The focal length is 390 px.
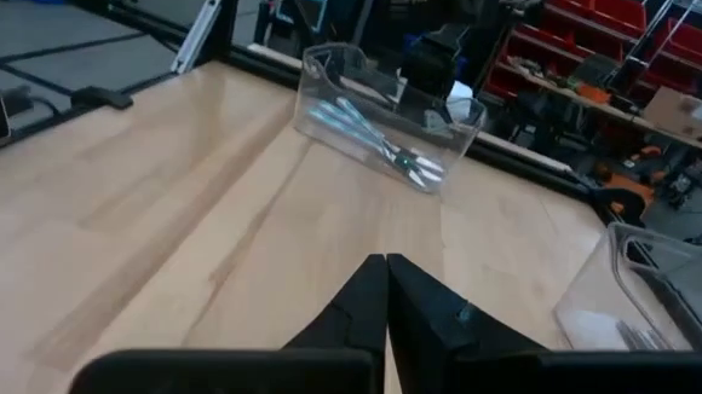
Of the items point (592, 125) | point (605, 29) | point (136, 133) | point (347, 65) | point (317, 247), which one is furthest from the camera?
point (605, 29)

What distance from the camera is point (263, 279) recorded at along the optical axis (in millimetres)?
316

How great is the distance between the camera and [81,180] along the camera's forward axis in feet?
1.101

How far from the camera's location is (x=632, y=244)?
383 mm

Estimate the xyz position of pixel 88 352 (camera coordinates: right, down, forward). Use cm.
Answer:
(-15.4, 9.2, 22.6)

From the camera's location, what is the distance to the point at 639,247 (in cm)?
38.5

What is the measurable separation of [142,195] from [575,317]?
1.421ft

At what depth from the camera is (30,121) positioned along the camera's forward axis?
1.209ft

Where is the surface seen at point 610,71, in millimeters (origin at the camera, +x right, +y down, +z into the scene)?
(2141, -1033, 3254)

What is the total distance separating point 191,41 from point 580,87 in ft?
9.699

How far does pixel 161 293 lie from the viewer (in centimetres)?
27.5

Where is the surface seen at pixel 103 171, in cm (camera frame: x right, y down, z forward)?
(-22.7, -2.4, 35.5)

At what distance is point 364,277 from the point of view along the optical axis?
3.43 inches

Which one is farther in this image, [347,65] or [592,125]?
[592,125]

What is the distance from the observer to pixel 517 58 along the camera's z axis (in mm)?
3399

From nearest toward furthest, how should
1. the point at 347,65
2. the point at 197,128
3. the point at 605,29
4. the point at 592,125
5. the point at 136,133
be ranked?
the point at 136,133, the point at 197,128, the point at 347,65, the point at 592,125, the point at 605,29

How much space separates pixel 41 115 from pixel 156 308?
10.40 inches

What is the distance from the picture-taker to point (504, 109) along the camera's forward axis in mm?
3196

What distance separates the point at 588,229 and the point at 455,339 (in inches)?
25.94

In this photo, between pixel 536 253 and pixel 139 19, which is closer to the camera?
pixel 536 253

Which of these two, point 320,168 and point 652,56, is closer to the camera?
point 320,168

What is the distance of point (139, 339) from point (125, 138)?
0.244 metres

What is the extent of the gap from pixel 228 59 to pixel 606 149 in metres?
3.165
